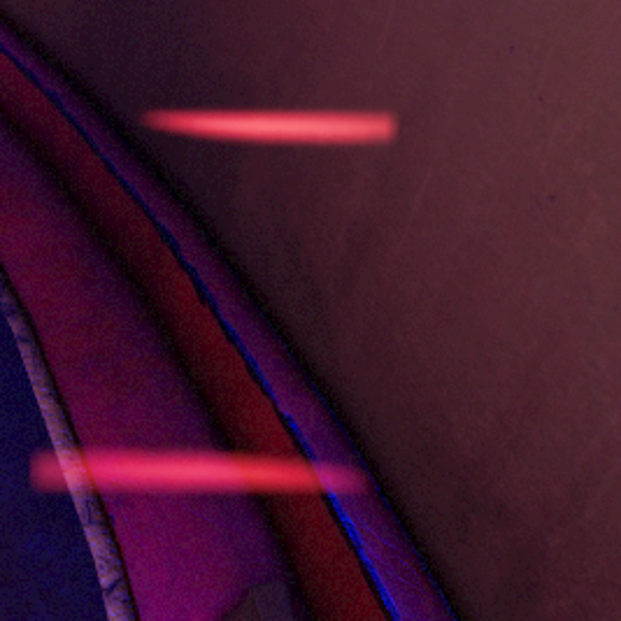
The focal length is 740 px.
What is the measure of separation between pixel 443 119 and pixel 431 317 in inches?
64.5

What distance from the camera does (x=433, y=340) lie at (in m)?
6.43

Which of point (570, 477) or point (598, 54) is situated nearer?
point (598, 54)

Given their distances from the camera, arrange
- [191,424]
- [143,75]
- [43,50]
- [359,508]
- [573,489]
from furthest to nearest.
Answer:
[43,50]
[143,75]
[191,424]
[359,508]
[573,489]

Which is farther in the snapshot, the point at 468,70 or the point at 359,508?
the point at 359,508

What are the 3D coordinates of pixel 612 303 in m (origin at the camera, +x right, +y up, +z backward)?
(1.86, 0.06, -4.88)

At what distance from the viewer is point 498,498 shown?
5920mm

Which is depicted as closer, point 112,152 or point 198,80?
point 198,80

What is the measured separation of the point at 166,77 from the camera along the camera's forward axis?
9947mm

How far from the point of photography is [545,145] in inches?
205

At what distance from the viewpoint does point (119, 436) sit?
27.8 feet

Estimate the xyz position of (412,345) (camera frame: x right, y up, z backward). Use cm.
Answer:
(87, -28, -669)

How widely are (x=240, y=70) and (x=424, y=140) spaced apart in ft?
10.5

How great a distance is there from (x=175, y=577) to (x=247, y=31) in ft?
19.4

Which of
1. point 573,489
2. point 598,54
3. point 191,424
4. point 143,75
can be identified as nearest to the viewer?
point 598,54

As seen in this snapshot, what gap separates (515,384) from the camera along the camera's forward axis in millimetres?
5665

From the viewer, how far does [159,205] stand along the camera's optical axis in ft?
33.1

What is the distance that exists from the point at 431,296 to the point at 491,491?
1.62 meters

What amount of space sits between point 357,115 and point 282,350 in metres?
2.84

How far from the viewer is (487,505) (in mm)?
6036

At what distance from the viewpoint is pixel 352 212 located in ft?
23.6

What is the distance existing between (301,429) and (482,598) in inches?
90.9

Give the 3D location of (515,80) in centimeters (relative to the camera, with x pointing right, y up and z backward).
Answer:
(143, 166, -540)
